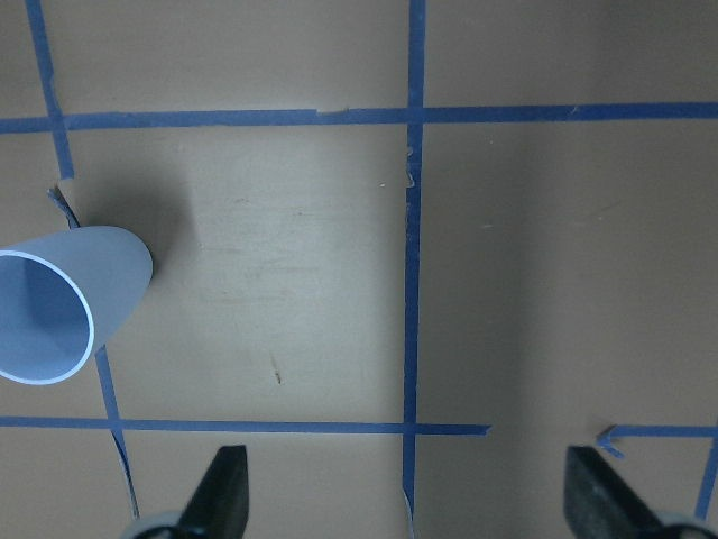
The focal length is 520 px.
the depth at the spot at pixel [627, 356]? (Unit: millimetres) approx. 383 millimeters
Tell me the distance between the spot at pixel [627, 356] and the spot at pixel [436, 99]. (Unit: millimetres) approx. 233 millimeters
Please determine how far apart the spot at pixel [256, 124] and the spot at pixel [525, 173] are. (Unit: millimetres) approx. 180 millimeters
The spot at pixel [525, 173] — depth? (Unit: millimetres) approx. 344 millimeters
